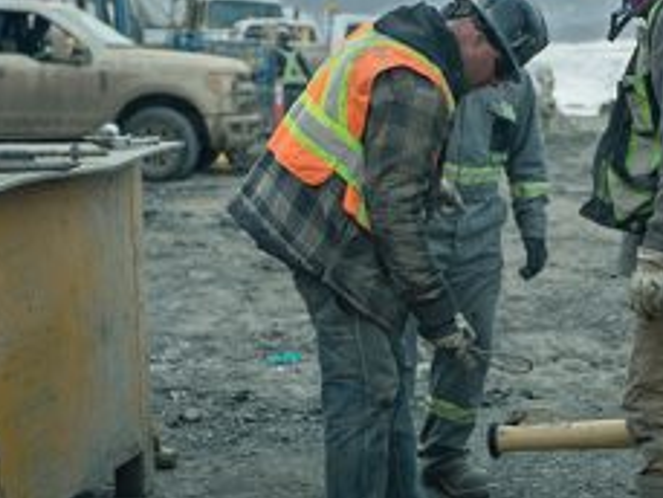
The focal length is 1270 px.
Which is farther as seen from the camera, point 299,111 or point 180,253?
point 180,253

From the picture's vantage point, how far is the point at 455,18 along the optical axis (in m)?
3.69

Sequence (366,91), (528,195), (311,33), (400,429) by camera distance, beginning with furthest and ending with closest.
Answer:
(311,33) > (528,195) > (400,429) > (366,91)

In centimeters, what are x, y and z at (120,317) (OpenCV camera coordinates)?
(-71, 23, 441)

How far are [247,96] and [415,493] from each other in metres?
10.8

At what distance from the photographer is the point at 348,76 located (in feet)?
11.5

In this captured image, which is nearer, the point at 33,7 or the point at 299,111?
the point at 299,111

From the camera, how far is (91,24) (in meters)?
14.1

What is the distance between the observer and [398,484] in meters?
4.19

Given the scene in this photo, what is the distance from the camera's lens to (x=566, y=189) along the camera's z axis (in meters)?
14.8

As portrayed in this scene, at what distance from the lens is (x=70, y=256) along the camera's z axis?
13.3 feet

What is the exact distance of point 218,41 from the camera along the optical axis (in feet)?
63.7

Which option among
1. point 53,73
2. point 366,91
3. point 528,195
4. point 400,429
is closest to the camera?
point 366,91

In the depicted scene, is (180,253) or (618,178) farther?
(180,253)

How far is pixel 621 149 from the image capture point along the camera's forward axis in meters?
3.57

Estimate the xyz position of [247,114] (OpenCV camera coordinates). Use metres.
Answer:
(-0.95, -1.54, 14.66)

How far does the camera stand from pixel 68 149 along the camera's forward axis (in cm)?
431

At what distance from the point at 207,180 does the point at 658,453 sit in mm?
11742

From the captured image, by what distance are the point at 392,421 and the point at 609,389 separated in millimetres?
2499

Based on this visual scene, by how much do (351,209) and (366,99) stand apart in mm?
308

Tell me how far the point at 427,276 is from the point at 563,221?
8872mm

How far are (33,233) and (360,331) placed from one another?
1.00 m

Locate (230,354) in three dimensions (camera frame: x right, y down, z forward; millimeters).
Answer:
(-538, 569, 6962)
